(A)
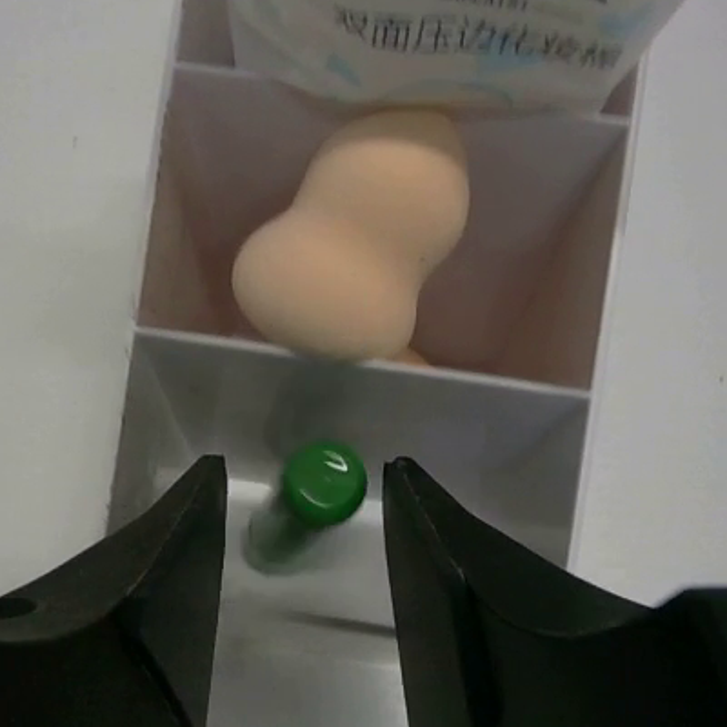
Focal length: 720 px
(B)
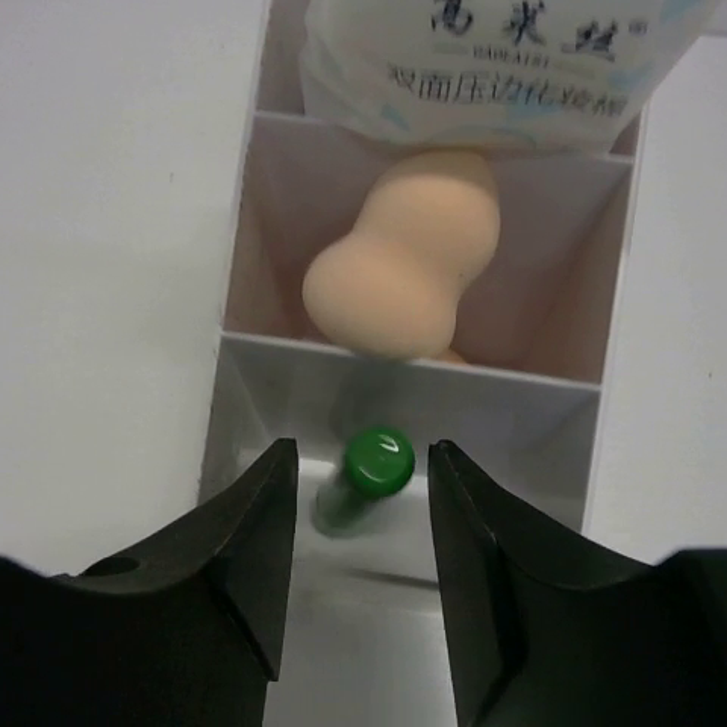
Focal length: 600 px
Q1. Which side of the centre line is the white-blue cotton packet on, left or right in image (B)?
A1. right

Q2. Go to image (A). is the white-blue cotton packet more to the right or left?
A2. right

